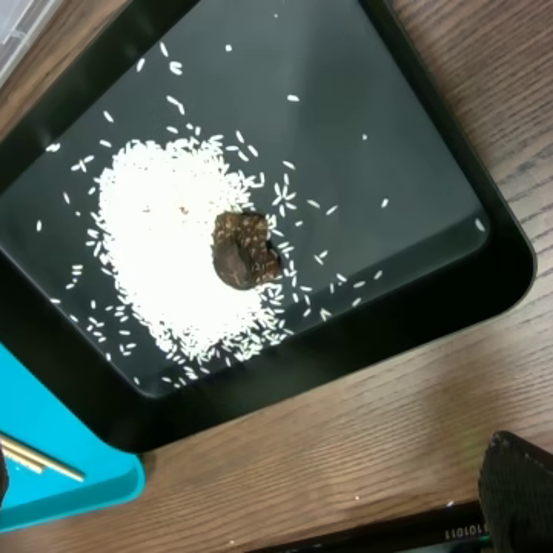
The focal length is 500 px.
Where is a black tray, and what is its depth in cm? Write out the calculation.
Pixel: (427, 183)
Endpoints: (98, 37), (308, 389)
Size in the image = sqrt((308 - 98)**2 + (389 - 37)**2) = 410 px
Actual size ~ 20.1 cm
Distance from the camera = focal length * actual size / size in the image = 500 * 20.1 / 410 = 24.5 cm
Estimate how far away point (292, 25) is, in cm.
21.0
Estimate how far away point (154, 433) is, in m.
0.327
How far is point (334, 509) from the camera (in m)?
0.368
